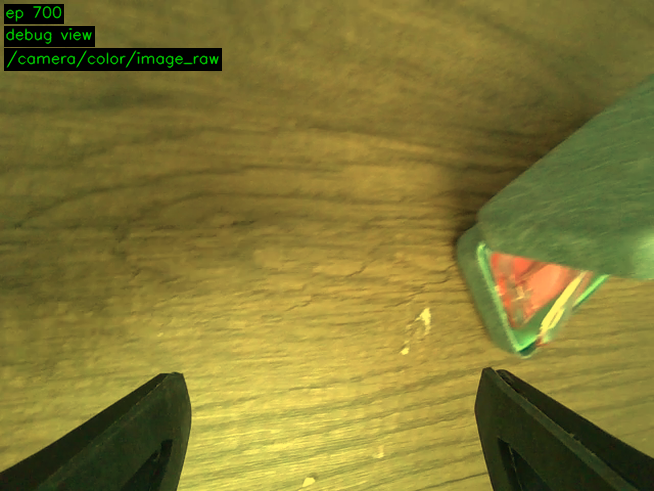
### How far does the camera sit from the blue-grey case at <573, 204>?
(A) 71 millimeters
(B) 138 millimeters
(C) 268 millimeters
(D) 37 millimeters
B

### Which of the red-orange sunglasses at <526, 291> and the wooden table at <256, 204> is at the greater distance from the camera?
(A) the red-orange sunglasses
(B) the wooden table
A

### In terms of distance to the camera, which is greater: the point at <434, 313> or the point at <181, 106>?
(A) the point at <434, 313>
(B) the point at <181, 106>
A

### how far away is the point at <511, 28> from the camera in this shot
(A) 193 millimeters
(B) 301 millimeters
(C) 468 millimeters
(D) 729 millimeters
A

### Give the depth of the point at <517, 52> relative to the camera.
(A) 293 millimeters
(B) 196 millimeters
B

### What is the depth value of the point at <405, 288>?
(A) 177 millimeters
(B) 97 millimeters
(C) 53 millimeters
A

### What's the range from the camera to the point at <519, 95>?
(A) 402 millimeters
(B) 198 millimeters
B

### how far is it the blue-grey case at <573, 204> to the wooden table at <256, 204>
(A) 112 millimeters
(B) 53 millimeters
A

